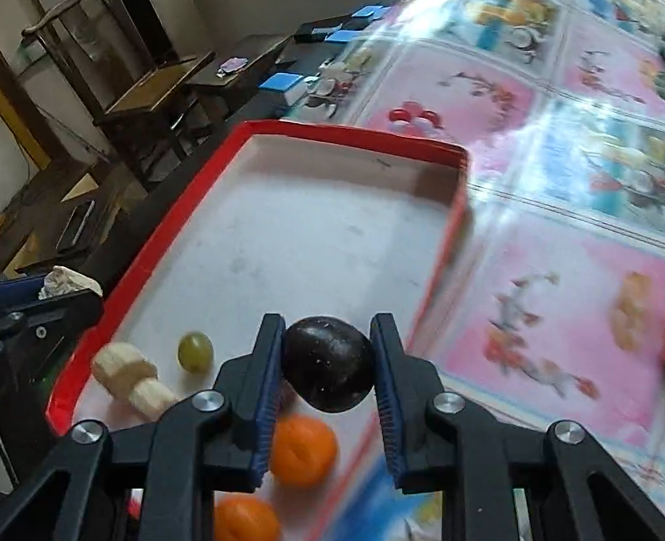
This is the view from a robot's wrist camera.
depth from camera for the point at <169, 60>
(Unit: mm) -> About 1559 mm.
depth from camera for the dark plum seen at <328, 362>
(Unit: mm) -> About 106 mm.
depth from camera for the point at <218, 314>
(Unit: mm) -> About 268 mm.
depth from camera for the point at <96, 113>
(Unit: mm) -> About 1407 mm.
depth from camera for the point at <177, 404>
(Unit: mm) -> About 78 mm.
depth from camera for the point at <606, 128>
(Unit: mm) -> About 272 mm.
